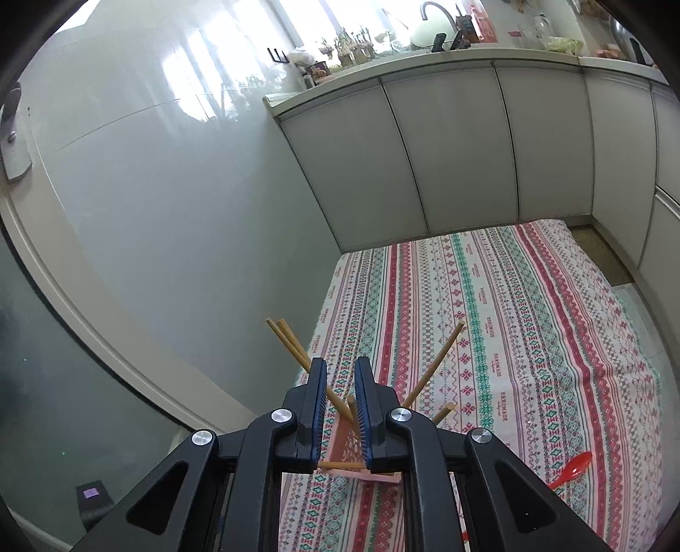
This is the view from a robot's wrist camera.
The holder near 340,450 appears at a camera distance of 24.2 cm.
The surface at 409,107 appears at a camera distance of 69.0 cm.
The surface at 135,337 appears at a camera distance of 24.3 cm.
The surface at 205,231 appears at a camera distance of 51.1 cm.
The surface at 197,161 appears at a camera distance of 48.3 cm.
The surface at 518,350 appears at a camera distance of 32.8 cm.
